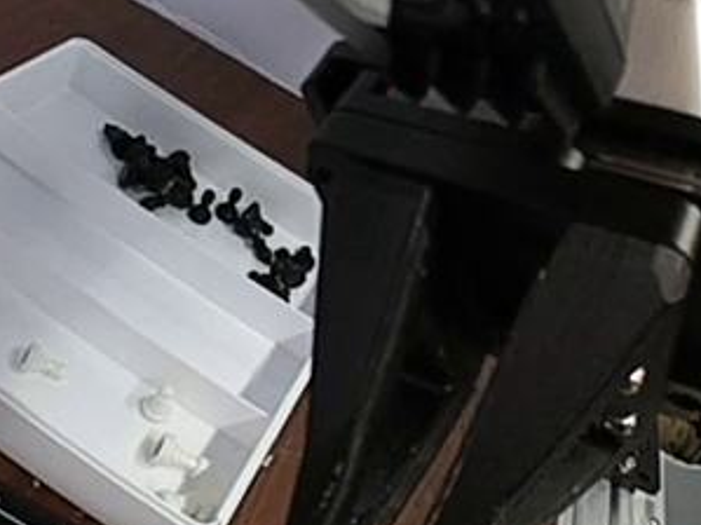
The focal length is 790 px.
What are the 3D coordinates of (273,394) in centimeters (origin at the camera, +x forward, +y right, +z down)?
(44.4, -4.4, 7.5)

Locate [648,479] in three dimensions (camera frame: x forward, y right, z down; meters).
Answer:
(0.525, 0.210, 0.159)

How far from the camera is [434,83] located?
9.4 centimetres

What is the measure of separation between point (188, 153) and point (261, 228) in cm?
7.5

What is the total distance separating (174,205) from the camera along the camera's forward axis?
1.695 ft

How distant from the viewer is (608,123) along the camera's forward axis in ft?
0.409

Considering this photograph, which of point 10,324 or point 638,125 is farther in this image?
point 10,324

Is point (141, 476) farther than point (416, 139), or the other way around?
point (141, 476)

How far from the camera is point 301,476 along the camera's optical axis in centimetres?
12.6

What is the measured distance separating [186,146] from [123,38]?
0.165 meters

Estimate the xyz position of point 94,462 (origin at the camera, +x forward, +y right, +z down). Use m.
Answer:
(0.325, -0.110, 0.088)

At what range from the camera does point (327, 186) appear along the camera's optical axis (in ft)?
0.452

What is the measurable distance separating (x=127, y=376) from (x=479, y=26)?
1.198 feet

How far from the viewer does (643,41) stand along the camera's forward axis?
11.2 centimetres

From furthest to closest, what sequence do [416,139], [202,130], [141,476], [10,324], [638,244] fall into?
1. [202,130]
2. [10,324]
3. [141,476]
4. [416,139]
5. [638,244]

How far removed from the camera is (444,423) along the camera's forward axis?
0.163 metres

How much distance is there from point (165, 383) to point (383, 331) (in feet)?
0.992

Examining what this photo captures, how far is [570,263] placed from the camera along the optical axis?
11.5 cm

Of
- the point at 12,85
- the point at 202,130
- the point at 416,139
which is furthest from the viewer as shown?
the point at 202,130

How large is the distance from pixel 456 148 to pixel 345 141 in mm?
20

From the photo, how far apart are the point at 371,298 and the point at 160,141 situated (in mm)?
452

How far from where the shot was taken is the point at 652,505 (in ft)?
1.699

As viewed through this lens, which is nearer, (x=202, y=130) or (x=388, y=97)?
(x=388, y=97)
